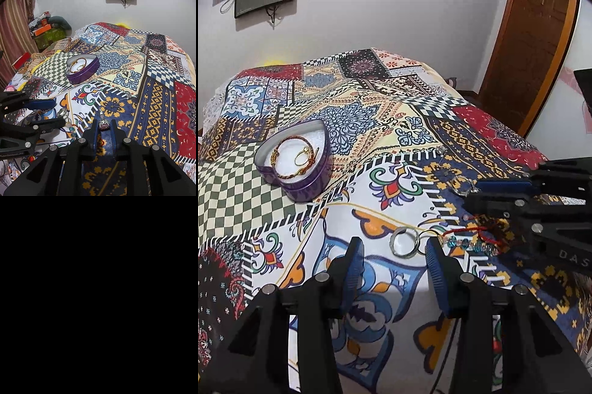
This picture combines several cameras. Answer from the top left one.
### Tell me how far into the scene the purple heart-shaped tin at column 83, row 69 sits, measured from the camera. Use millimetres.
The z-distance from the camera to the purple heart-shaped tin at column 83, row 69 is 223 mm.

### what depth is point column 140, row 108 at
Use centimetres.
Looking through the camera, point column 140, row 108 is about 14.7 cm away.

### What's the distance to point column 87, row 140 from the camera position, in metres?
The camera is separated from point column 87, row 140 by 0.076 m.

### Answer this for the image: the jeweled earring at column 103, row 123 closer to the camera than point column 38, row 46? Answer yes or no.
yes

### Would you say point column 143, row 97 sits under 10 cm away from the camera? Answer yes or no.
no

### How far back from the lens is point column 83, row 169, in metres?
Along the camera's viewing axis, point column 83, row 169 is 0.084 m out.

